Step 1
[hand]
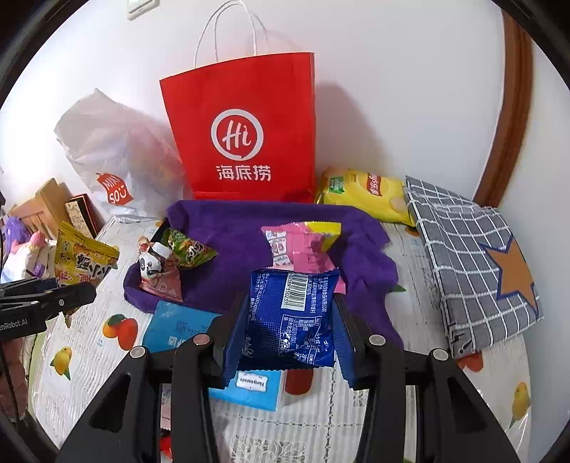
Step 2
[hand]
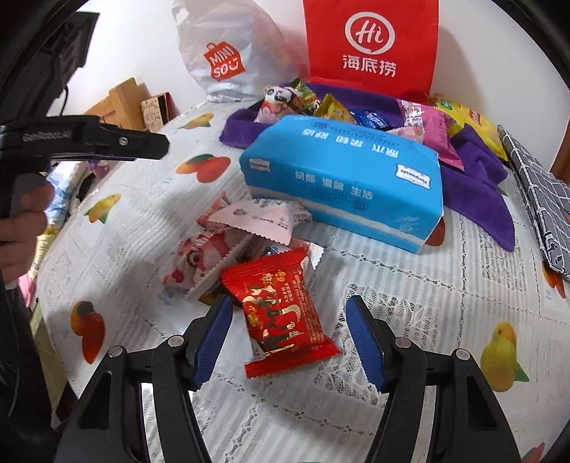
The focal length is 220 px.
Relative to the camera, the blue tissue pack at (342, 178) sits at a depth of 5 inches.
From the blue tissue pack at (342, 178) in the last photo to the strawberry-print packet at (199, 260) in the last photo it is 4 inches.
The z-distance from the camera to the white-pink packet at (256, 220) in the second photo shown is 5 inches.
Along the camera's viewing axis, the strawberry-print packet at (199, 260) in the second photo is 5 inches out.
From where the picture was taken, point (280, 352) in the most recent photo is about 4 inches away.
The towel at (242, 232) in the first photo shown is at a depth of 14 inches.
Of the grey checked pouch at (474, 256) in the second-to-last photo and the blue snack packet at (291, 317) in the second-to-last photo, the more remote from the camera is the grey checked pouch.
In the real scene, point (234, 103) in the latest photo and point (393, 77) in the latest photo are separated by 13 inches, point to point.
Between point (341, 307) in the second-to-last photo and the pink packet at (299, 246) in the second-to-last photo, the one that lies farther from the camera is the pink packet at (299, 246) in the second-to-last photo.
